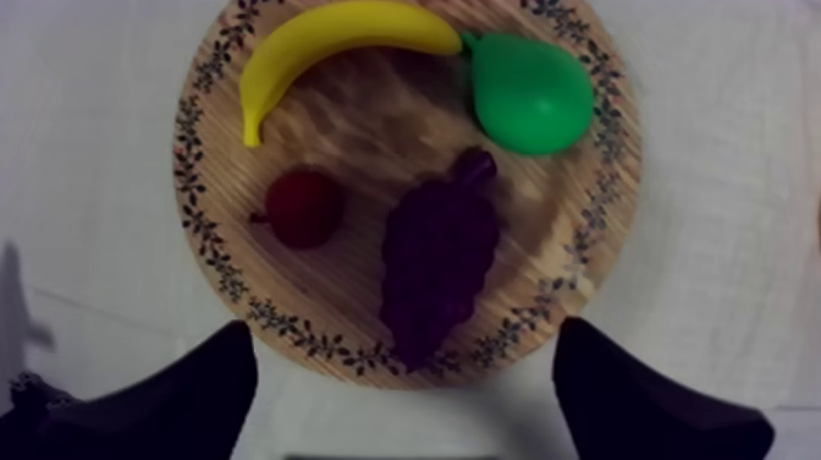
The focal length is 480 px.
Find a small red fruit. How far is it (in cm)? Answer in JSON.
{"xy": [301, 208], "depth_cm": 25.8}
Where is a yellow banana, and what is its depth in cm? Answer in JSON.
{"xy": [331, 42], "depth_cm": 25.4}
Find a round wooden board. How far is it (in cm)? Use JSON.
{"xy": [576, 234], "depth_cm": 28.2}
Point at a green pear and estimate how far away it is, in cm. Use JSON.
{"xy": [530, 92], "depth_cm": 22.1}
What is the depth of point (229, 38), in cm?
28.1
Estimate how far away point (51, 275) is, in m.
0.334
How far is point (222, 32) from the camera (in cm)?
27.9
